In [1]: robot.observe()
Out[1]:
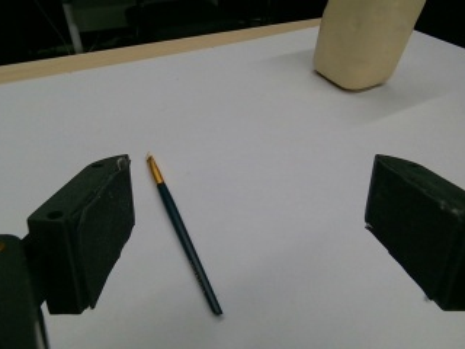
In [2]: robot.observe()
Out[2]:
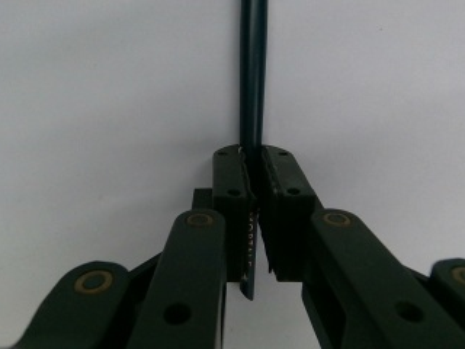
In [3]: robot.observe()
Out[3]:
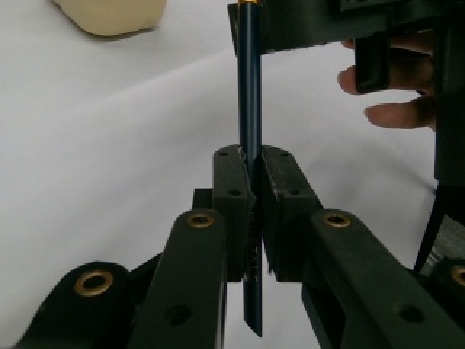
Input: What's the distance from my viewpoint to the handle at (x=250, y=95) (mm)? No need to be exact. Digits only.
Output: 101
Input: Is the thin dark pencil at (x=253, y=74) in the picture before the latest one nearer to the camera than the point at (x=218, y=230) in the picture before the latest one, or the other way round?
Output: point at (x=218, y=230) in the picture before the latest one
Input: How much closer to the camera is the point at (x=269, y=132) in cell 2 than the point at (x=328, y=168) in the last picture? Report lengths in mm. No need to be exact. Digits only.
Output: 171
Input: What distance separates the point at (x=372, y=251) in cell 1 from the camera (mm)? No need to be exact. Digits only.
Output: 222
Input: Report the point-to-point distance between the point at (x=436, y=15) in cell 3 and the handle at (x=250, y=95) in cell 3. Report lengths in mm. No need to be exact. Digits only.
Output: 69
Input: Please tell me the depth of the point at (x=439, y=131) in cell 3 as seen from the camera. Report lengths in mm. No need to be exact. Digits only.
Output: 174
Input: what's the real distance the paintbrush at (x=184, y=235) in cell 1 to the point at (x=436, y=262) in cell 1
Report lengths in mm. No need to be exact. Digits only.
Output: 163
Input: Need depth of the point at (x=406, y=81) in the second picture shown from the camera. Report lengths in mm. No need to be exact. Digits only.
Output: 108
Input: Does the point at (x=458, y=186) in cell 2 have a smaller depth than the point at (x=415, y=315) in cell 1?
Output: Yes
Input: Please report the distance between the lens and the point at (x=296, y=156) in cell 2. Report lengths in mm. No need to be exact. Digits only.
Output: 111
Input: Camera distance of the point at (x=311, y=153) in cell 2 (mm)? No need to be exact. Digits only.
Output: 111
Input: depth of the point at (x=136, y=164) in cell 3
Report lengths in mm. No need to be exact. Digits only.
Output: 206
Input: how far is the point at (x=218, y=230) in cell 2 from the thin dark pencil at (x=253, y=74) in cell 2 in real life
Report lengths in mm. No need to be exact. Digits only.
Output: 51
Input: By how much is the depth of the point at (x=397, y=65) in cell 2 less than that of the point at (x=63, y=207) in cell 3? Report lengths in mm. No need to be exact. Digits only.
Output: 68
